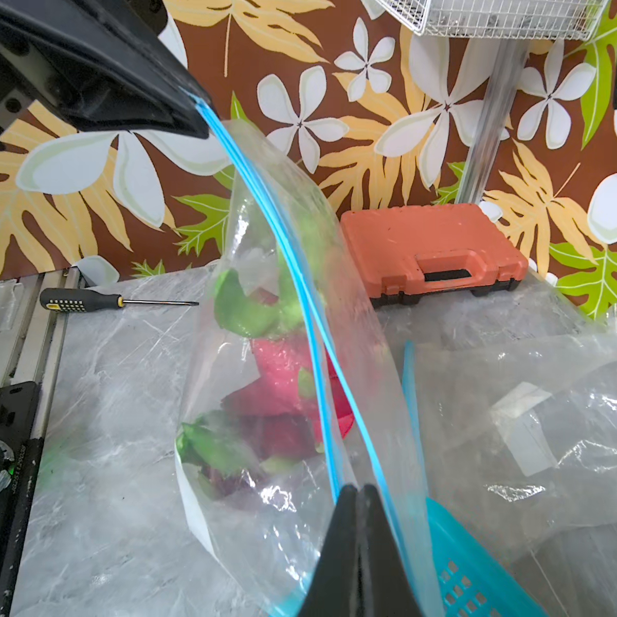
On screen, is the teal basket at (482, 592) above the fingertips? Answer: No
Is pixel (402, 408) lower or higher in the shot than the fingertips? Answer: Higher
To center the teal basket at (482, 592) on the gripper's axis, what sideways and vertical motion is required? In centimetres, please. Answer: Right 7.7 centimetres and down 15.4 centimetres
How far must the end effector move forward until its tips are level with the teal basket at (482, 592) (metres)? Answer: 0.055 metres
